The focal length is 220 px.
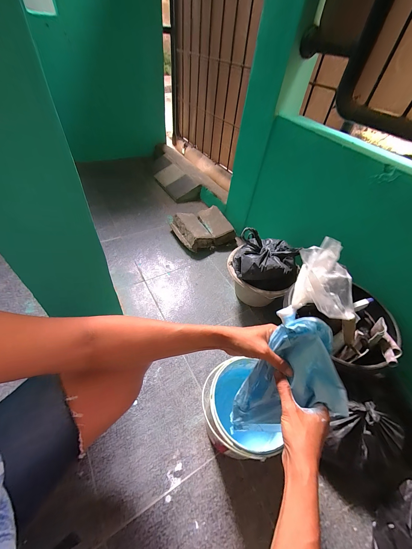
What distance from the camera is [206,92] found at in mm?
1310

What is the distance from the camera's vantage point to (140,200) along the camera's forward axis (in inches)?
51.58

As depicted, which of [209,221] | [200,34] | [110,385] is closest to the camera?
[110,385]

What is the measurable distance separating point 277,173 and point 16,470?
3.373 feet

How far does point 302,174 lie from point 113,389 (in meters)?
0.88

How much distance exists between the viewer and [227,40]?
3.785 feet

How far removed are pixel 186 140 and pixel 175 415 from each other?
1.73 metres

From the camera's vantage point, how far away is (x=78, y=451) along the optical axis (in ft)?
1.15

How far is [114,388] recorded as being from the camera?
13.63 inches

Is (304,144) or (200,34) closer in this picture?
(304,144)

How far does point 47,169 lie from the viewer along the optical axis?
0.39 meters

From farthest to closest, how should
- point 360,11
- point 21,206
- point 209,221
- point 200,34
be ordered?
point 200,34 → point 209,221 → point 360,11 → point 21,206

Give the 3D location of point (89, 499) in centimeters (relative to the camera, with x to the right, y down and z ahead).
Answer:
(-24.8, 47.9, 47.6)

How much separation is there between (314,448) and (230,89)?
1.44 m

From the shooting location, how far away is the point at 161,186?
4.567 feet

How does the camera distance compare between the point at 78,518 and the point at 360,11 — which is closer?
the point at 78,518

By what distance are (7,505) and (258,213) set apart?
107.4 cm

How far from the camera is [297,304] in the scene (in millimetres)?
356

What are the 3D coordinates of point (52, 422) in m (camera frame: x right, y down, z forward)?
(-0.226, 0.218, 0.330)

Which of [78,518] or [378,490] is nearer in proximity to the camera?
[78,518]

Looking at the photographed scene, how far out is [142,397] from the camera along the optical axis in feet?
2.02

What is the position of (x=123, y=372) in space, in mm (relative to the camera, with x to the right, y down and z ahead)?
(-127, 151, 347)

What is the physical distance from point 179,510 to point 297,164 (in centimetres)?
103.3
